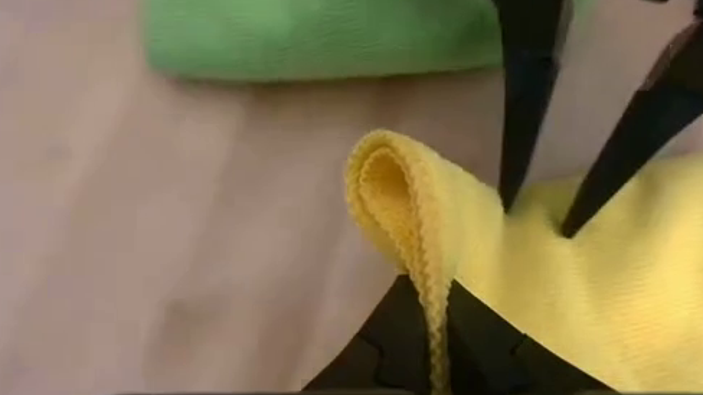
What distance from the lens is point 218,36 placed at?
0.177 metres

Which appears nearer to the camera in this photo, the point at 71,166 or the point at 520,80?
the point at 520,80

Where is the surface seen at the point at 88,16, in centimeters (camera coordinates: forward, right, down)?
(20.6, -10.9, -7.5)

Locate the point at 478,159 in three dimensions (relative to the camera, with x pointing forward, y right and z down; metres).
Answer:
(0.188, 0.052, -0.016)

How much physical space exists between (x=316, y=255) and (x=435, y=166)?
8.1cm

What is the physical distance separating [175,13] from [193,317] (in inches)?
4.37

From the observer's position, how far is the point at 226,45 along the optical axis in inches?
6.98

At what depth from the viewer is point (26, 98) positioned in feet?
0.635

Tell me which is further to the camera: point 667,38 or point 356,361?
point 667,38

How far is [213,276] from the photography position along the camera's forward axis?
173 millimetres

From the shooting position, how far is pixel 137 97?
0.639 feet

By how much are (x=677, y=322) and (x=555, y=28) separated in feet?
0.373

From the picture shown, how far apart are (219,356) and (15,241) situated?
8.5 cm

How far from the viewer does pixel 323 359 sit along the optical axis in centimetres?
16.4

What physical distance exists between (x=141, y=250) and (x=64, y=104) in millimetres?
69

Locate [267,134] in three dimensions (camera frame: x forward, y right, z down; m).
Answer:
(0.191, -0.033, -0.025)

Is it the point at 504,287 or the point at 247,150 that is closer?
the point at 504,287

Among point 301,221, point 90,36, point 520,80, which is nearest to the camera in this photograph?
point 520,80

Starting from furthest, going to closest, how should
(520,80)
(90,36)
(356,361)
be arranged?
1. (90,36)
2. (520,80)
3. (356,361)

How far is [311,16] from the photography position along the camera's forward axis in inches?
6.72

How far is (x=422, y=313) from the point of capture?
8.4 cm

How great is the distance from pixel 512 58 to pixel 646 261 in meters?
0.090

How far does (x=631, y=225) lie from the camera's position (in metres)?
0.170
